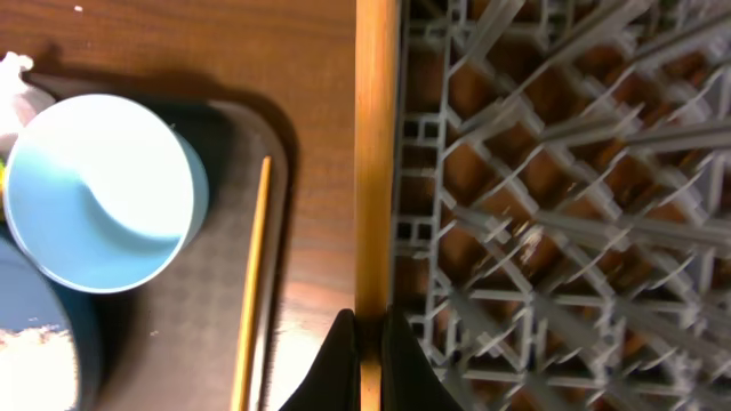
How far back from the lens is the grey dishwasher rack at (548, 228)? No need to be exact.
Answer: 23 cm.
How far back from the lens is the light-blue bowl at (98, 195)? No need to be exact.
Answer: 26 cm.
How far back from the lens is the spot at (57, 220)? No need to be exact.
Answer: 24 cm.
How far back from the lens is the spot at (101, 63)? No need to be exact.
Answer: 27 cm.
How far back from the lens is the spot at (296, 136)? No need to be exact.
Answer: 26 cm.
